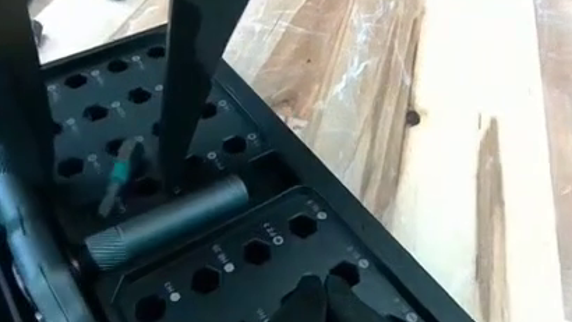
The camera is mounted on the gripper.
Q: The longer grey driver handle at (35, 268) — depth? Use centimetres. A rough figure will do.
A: Approximately 11 centimetres
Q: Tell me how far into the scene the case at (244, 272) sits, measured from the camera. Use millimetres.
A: Approximately 114 millimetres
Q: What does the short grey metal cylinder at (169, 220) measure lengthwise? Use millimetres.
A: Approximately 44 millimetres
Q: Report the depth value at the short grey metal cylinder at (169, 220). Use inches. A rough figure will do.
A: Approximately 5 inches
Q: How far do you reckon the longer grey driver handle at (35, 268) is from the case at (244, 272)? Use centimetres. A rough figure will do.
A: Approximately 5 centimetres
